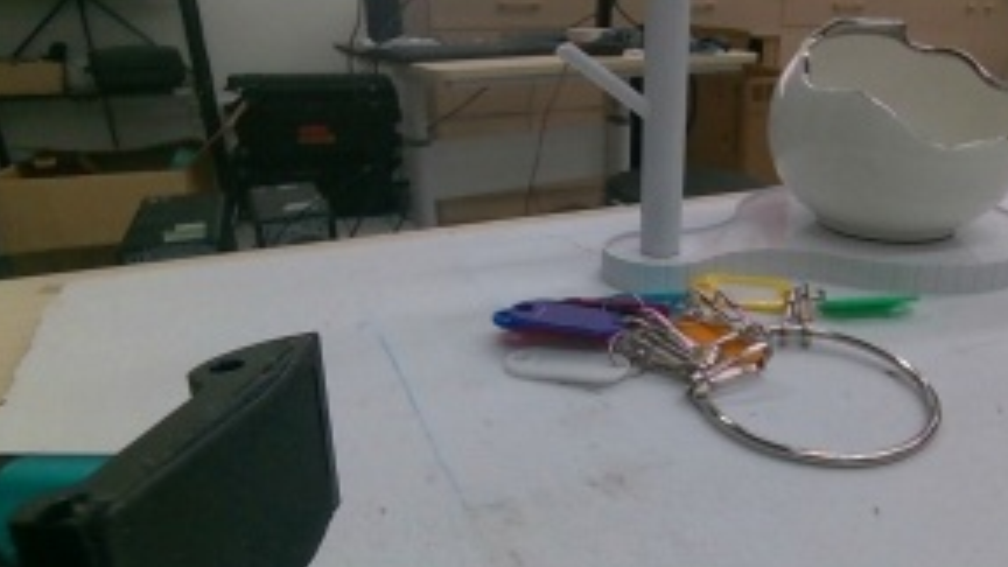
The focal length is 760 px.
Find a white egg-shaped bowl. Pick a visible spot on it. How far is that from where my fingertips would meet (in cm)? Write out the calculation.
Where the fingertips would meet: at (684, 375), depth ≈ 11.4 cm
White egg-shaped bowl: at (901, 127), depth ≈ 35.3 cm
Forward = object depth − fingertip depth = 35.3 − 11.4 = 23.9 cm
Right of the fingertips ≈ 12.1 cm
Down from the fingertips ≈ -10.0 cm
Distance = √(forward² + right² + down²) = √(23.9² + 12.1² + (-10.0)²) = 28.6 cm
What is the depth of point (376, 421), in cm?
25.5
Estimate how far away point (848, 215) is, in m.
0.391
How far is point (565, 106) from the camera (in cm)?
205.8
